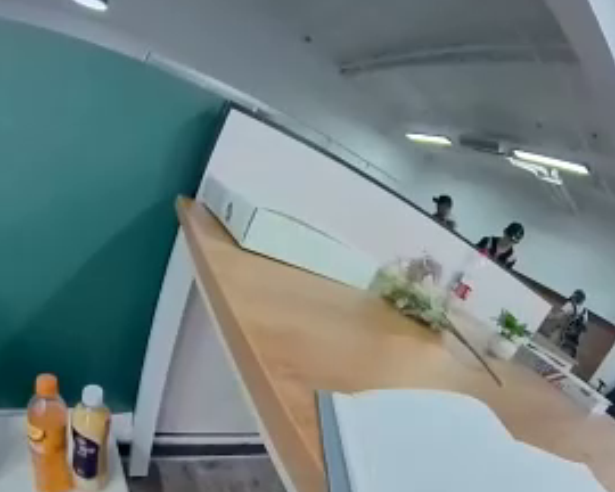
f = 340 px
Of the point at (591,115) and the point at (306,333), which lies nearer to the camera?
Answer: the point at (306,333)
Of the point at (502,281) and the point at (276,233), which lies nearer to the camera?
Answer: the point at (276,233)
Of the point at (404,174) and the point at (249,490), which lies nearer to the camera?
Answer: the point at (249,490)
